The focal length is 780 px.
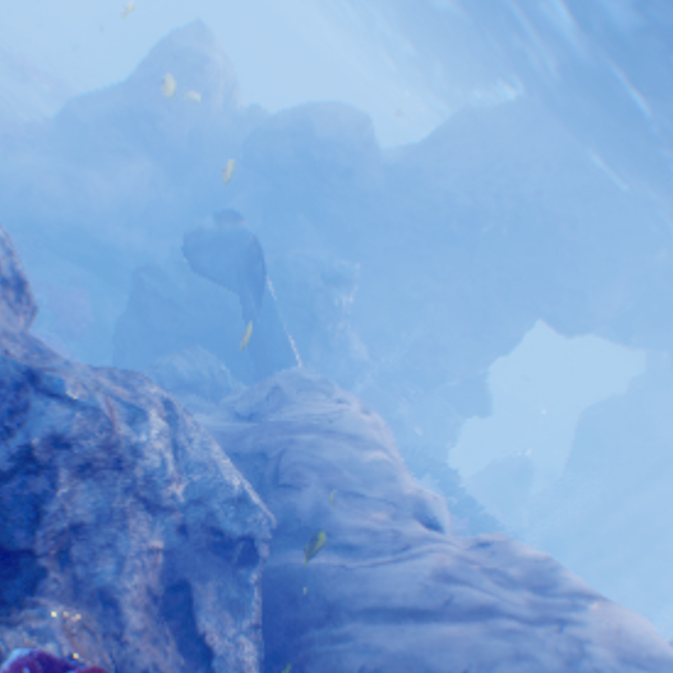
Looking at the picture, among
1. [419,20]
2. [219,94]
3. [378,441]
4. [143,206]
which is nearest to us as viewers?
[378,441]

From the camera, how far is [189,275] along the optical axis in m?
22.1

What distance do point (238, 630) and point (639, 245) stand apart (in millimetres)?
26713

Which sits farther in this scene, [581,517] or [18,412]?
[581,517]

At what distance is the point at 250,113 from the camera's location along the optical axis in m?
30.1

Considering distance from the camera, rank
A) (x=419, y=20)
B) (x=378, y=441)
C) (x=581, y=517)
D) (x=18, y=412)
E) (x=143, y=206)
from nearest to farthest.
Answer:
(x=18, y=412) < (x=378, y=441) < (x=143, y=206) < (x=419, y=20) < (x=581, y=517)

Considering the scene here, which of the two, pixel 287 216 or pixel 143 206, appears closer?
pixel 143 206

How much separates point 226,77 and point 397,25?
12.0m

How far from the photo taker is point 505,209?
94.9ft

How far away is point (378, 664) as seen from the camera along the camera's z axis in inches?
301

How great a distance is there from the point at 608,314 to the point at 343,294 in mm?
12067

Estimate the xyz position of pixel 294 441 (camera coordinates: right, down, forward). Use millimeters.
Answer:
(-676, 1658, 11869)

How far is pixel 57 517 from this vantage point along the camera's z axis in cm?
659

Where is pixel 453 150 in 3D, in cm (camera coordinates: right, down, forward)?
(377, -599, 2866)

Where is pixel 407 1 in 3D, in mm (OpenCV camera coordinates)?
(2397, -12265, 32786)

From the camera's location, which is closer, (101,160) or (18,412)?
(18,412)

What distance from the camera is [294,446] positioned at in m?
11.8

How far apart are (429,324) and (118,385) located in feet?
75.6

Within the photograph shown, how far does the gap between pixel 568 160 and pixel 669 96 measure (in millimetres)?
9645

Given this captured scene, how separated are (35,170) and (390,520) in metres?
21.0

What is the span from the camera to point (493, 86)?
32555mm

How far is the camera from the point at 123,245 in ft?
84.0

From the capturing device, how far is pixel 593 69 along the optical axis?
22111 millimetres
